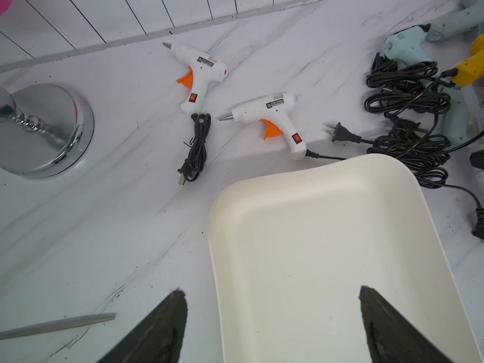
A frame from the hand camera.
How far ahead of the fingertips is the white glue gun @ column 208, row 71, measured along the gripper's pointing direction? 32.4 centimetres
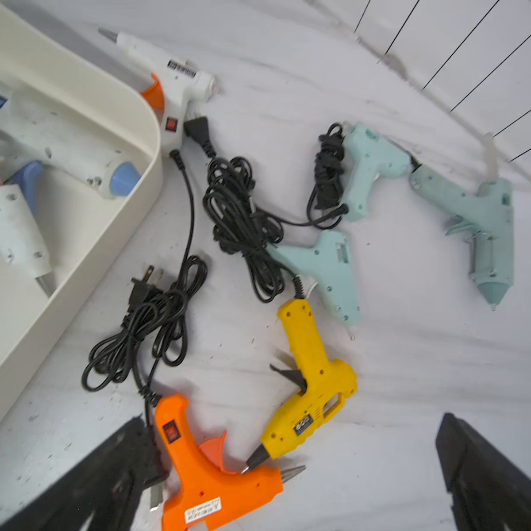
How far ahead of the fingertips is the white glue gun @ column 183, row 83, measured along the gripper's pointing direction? 32.1 centimetres
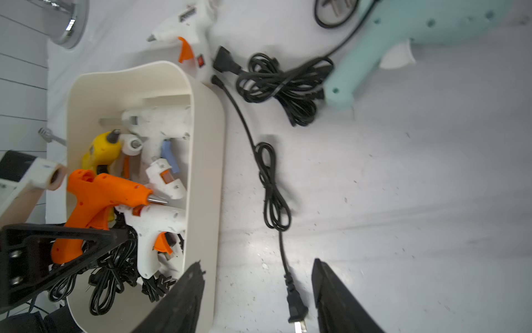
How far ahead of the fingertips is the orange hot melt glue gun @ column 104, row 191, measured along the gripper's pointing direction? 12.0 centimetres
